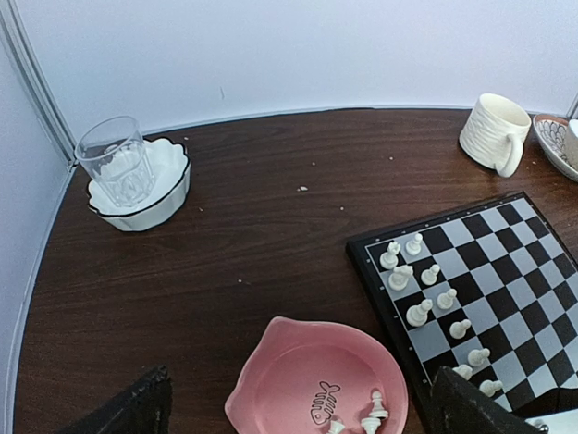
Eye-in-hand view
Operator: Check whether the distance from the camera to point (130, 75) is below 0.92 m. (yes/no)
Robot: yes
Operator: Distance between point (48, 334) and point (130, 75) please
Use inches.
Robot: 15.5 in
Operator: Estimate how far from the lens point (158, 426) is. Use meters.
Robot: 0.079 m
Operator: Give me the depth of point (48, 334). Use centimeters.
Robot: 26.0 cm
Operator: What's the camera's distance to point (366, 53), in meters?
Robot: 0.453 m
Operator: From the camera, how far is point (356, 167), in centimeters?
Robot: 40.7 cm
